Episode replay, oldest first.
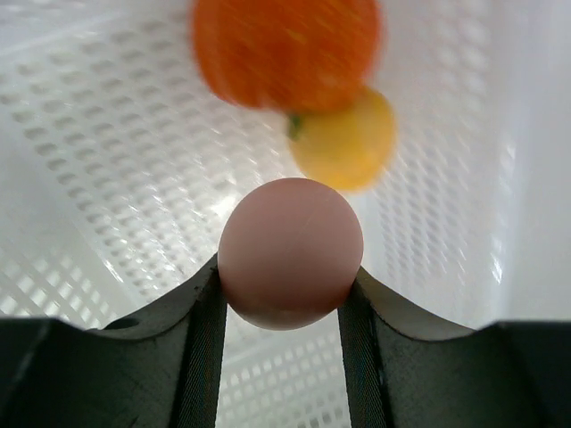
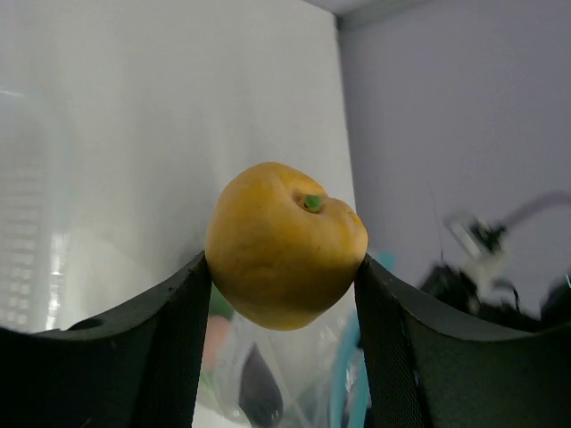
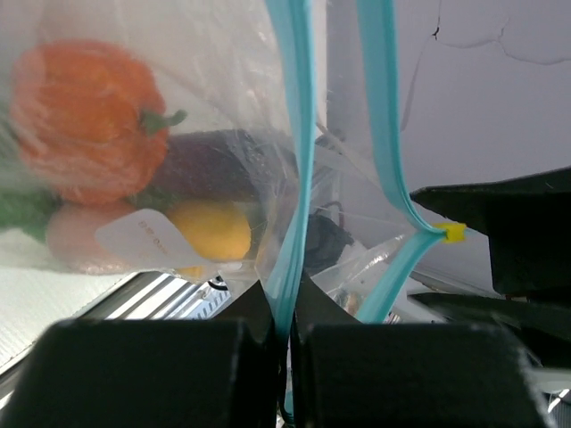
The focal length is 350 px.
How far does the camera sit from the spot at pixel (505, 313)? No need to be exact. 19 centimeters.
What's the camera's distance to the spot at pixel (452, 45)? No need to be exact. 54 centimeters.
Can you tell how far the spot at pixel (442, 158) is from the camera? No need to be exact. 64 centimeters.
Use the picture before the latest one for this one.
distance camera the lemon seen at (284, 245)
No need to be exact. 11 centimeters.
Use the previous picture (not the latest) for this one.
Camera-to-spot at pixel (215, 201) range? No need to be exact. 47 centimeters.
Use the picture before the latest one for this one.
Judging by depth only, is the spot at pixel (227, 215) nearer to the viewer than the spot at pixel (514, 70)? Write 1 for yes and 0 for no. 1
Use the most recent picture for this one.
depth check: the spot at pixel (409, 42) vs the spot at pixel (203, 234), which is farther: The spot at pixel (409, 42).
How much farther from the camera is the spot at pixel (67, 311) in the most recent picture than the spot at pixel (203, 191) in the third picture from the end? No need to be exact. 10 centimeters.
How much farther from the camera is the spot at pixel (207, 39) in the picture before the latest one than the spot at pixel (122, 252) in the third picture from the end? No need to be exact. 23 centimeters.
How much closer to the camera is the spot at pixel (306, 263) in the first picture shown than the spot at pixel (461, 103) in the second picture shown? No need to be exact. 56 centimeters.
